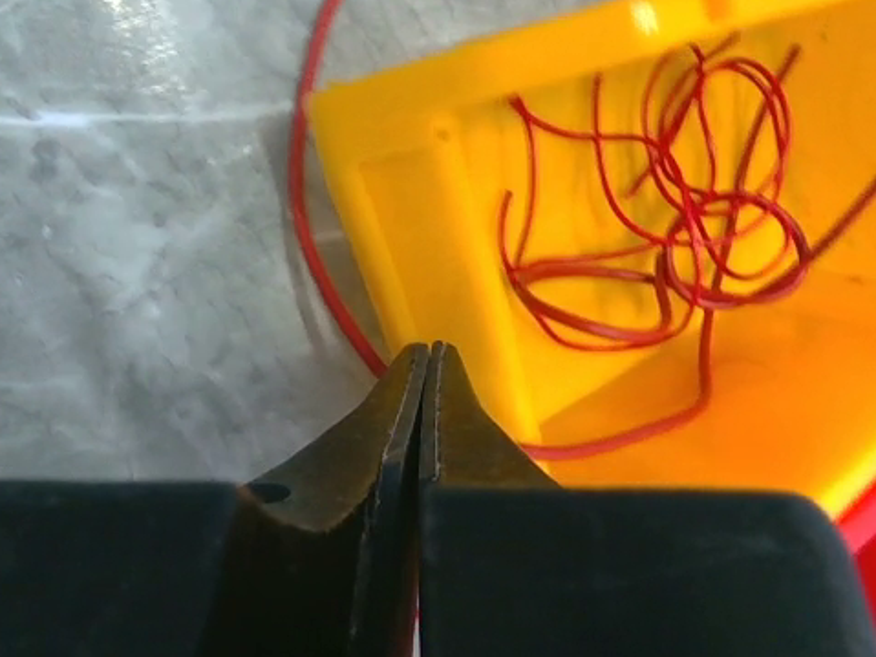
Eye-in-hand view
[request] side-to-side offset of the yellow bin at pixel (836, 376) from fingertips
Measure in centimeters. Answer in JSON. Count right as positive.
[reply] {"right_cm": 11.1}
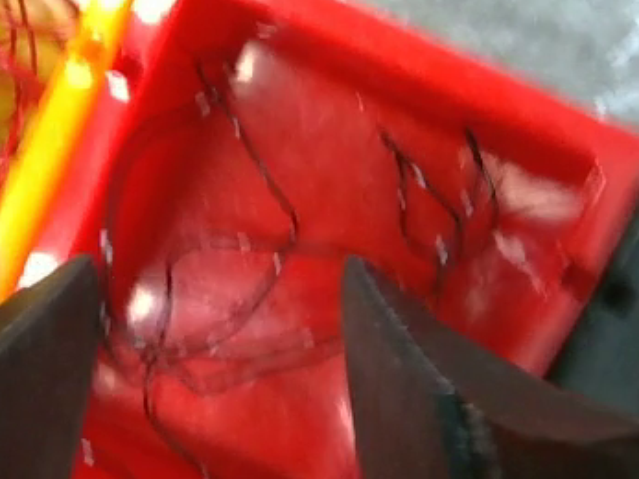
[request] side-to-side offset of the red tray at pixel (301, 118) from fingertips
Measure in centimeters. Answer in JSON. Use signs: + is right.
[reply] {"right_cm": 2.3}
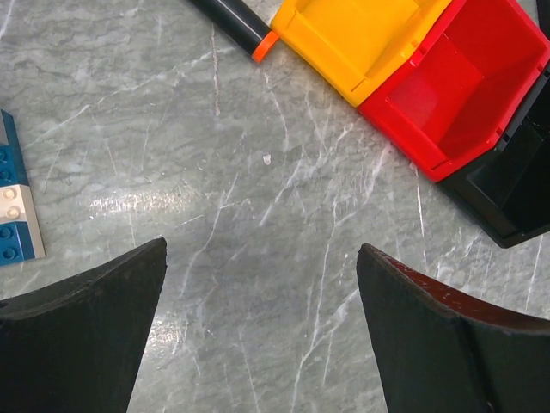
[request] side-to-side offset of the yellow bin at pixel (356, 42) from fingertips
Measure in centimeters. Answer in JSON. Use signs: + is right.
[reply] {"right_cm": 9.5}
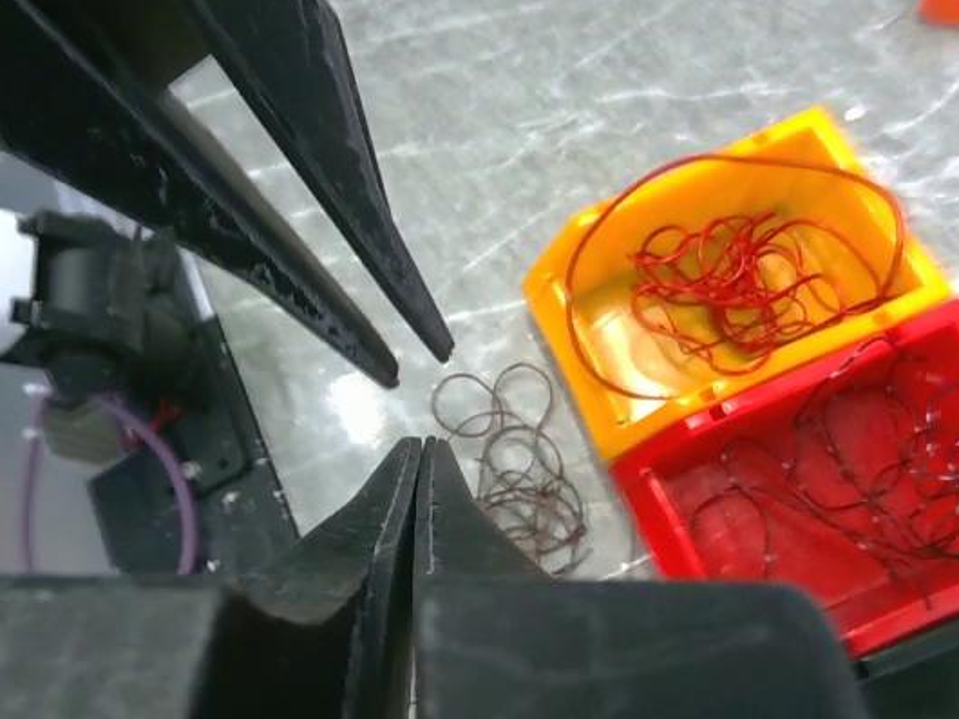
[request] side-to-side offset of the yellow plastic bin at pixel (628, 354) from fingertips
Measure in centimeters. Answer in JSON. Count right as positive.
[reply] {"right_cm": 11.3}
